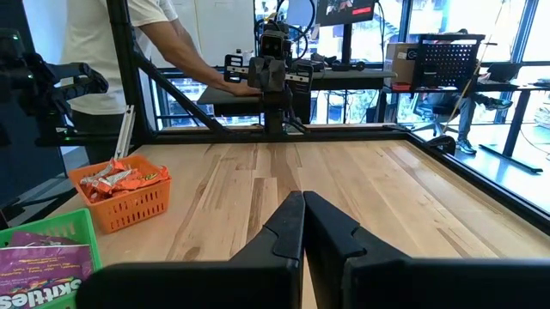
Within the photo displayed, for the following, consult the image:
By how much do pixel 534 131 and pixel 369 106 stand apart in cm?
163.5

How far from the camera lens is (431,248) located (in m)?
0.354

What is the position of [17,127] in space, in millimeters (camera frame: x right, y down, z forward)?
(-1871, -203, 1964)

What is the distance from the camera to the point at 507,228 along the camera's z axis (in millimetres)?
389

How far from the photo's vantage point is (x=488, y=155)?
2.908 metres

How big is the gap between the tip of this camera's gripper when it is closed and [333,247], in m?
0.043

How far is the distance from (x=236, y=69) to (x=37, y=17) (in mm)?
2651

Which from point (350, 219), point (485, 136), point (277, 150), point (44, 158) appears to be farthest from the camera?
point (485, 136)

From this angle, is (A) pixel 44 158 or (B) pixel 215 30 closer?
(A) pixel 44 158

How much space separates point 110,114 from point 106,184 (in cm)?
49.2

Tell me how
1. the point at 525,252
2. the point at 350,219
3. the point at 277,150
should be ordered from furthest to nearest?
the point at 277,150 → the point at 525,252 → the point at 350,219

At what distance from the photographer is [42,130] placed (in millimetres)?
732

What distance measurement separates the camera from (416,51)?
1.813m

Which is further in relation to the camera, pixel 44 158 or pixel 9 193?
pixel 44 158

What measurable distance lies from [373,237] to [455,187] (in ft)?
1.738

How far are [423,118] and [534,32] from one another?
1361mm

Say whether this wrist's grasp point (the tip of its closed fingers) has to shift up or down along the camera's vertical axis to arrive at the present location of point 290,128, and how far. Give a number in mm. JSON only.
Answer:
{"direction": "up", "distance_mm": 99}

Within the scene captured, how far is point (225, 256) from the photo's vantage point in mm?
344

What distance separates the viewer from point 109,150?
76.6 cm

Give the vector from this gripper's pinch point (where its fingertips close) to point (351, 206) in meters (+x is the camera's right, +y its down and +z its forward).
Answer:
(0.105, 0.063, 0.343)

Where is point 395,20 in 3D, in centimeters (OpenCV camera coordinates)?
(117.0, -138.4, 282.1)

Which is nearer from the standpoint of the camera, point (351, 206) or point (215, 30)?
point (351, 206)

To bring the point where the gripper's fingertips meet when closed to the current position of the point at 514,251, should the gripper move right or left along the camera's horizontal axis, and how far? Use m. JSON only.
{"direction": "right", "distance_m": 0.283}

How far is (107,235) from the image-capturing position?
0.382 m

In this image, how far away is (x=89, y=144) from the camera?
0.755 metres

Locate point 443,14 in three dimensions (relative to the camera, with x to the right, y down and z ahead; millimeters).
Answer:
(1656, -1442, 2808)

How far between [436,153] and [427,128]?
89.64 inches
